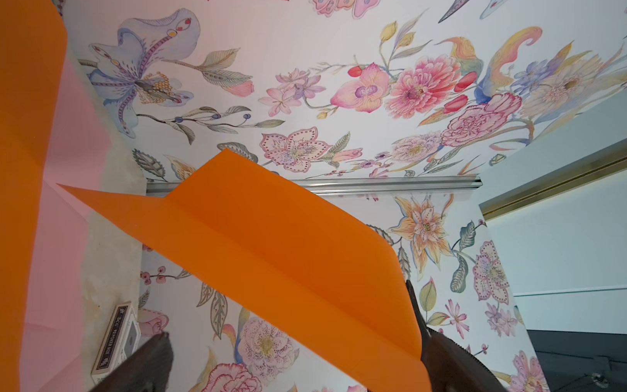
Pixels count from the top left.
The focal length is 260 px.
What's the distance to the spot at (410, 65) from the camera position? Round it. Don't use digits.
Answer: fifteen inches
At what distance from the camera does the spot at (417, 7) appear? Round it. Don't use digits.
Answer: twelve inches
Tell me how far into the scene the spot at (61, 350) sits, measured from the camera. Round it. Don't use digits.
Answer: nine inches
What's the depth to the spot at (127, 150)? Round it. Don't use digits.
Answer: sixteen inches
